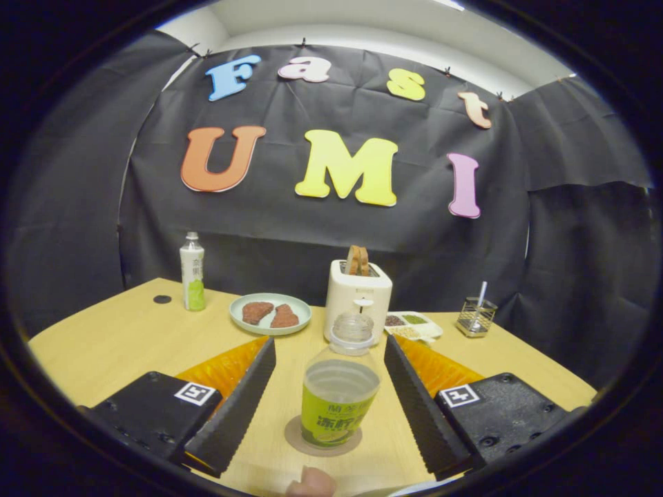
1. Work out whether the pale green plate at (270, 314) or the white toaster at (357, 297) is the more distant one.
My answer is the pale green plate.
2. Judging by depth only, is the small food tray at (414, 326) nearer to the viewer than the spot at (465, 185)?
yes
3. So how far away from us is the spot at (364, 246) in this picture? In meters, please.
About 0.707 meters from the camera.
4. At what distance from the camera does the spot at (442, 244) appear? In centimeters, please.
I'd estimate 73.0 centimeters.
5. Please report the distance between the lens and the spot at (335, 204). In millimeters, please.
Approximately 692 millimeters.
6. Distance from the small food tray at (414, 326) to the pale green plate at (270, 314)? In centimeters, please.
It comes to 36.1 centimeters.
